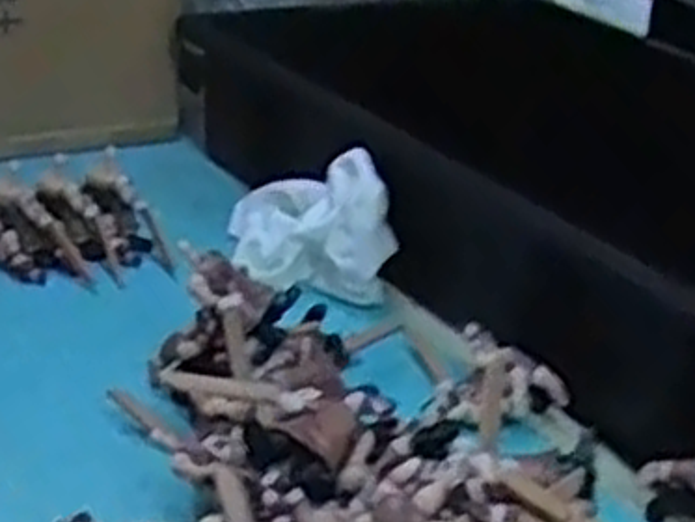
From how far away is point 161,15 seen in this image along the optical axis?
0.86 meters

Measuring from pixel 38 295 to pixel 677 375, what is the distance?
0.33m

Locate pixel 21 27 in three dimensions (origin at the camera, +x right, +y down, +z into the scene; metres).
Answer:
(-0.201, -0.144, 0.821)

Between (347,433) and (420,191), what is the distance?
0.845 feet

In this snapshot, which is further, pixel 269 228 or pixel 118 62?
pixel 118 62

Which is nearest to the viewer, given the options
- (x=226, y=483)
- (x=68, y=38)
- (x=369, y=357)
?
(x=226, y=483)

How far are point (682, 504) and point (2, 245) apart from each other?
1.237 feet

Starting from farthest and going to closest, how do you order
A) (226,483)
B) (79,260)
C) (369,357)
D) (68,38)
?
1. (68,38)
2. (79,260)
3. (369,357)
4. (226,483)

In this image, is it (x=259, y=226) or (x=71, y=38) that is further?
(x=71, y=38)

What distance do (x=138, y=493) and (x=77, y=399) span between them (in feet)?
0.21

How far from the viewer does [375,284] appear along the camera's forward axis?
0.72 metres

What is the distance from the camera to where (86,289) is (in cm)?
71.7

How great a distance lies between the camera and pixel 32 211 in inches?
28.42

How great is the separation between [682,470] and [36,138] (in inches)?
18.58

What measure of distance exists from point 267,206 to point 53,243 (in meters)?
0.12

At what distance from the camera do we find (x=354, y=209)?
2.278 feet

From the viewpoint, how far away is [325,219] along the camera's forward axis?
0.72 m

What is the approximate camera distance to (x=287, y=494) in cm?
46.0

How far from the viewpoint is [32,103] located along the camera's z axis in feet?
2.78

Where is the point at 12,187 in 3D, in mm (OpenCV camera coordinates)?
(-180, -40, 719)

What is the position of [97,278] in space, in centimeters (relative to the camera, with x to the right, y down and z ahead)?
(-13.5, 1.0, 72.6)

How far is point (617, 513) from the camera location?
0.57m
